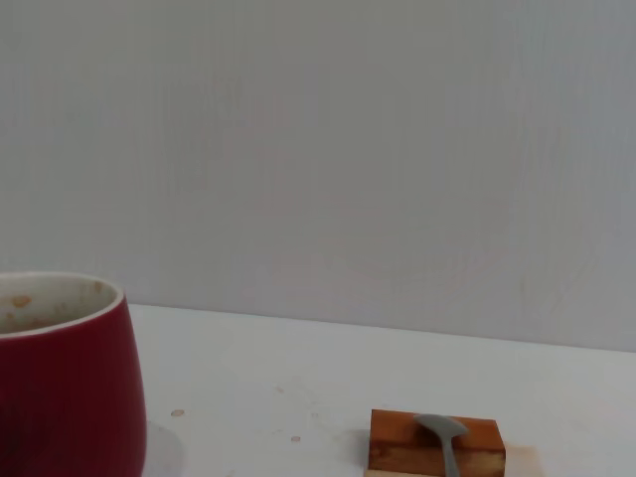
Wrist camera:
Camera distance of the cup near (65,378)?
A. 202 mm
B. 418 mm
A. 202 mm
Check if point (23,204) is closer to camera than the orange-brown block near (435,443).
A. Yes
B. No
B. No
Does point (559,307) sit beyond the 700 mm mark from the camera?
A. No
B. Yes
A. No
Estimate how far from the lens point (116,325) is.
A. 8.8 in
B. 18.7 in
A. 8.8 in
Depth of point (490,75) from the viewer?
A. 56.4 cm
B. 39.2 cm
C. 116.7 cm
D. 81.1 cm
B. 39.2 cm
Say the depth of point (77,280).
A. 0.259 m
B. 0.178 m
A. 0.259 m
